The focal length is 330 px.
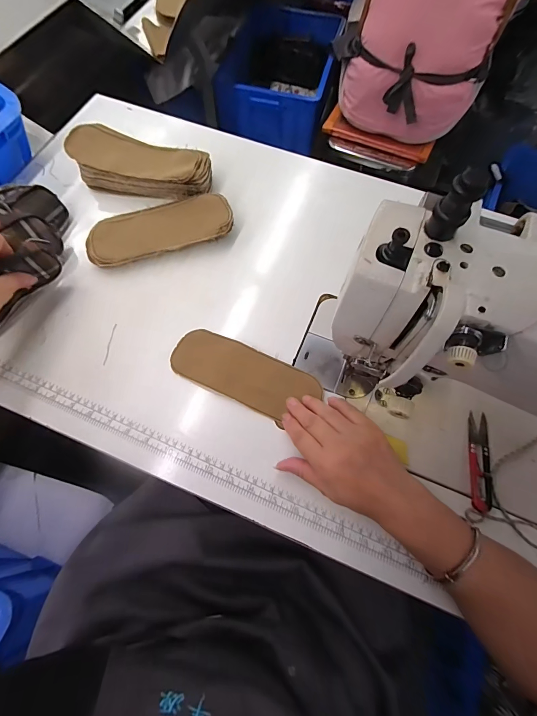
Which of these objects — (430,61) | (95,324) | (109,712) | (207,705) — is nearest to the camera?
(109,712)

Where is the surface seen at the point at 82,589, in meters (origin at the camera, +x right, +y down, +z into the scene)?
(-0.212, 0.265, 0.379)

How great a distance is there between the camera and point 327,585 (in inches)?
17.27

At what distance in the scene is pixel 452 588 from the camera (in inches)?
11.32

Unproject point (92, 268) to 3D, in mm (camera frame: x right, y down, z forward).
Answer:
(-243, -123, 456)

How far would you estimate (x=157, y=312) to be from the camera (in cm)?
43.5

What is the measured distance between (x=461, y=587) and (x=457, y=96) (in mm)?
1058

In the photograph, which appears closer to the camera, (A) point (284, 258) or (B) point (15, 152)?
(A) point (284, 258)

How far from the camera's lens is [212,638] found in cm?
38.6

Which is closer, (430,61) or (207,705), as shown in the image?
(207,705)

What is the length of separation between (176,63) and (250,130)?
0.334m

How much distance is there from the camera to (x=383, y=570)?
0.330 metres

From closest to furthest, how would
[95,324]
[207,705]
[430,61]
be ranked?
[207,705] → [95,324] → [430,61]

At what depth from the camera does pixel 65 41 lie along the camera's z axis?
1.262 meters

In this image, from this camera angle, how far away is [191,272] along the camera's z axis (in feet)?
1.498

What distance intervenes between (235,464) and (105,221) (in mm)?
380

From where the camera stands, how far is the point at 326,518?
1.142 ft

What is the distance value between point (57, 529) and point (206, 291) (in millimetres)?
579

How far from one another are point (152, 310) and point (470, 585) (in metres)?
0.439

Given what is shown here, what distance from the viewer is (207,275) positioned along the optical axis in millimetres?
457

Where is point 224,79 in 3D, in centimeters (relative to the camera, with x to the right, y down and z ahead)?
(-14.3, -89.2, 106.1)

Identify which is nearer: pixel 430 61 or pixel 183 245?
pixel 183 245

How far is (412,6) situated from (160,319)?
89.7 cm
